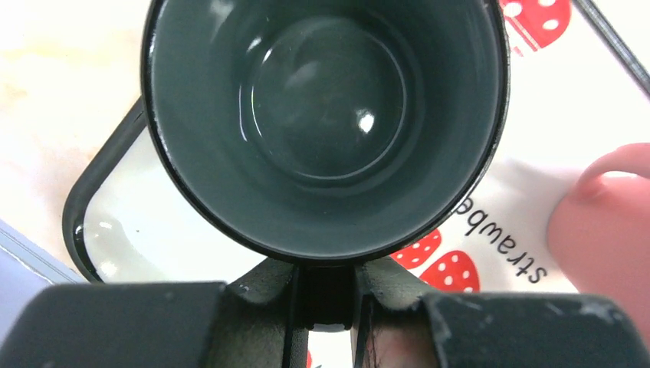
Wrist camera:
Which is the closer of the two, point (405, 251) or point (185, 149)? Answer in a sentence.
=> Point (185, 149) is closer to the camera.
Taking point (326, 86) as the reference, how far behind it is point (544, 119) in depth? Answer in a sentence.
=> That's about 1.9 inches.
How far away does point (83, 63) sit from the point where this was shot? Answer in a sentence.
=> The camera is 6.3 inches from point (83, 63).
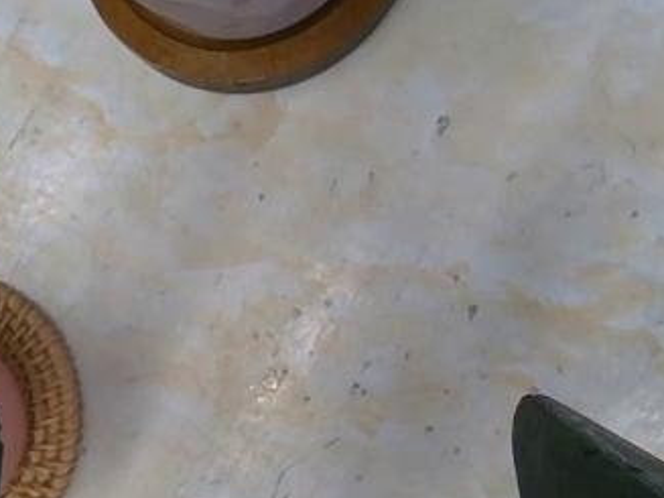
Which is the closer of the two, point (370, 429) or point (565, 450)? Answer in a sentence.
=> Point (565, 450) is closer to the camera.
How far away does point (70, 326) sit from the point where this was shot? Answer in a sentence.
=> The camera is 11.2 inches from point (70, 326).
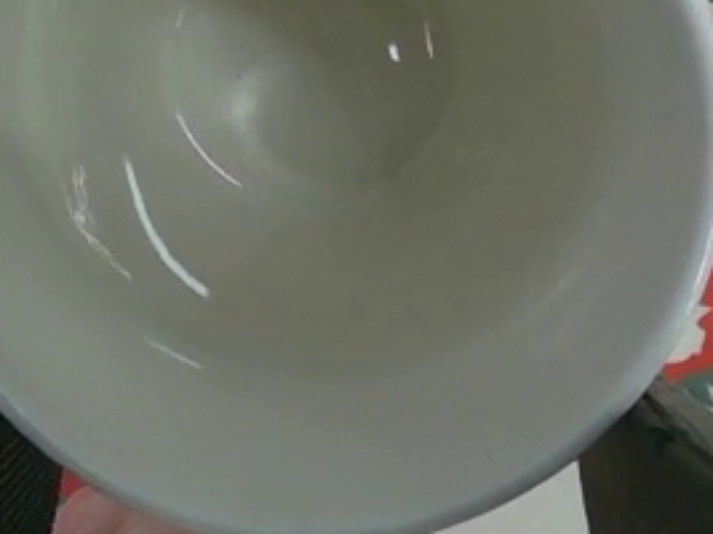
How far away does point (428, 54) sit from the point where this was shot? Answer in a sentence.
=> The camera is 5.8 inches from point (428, 54).
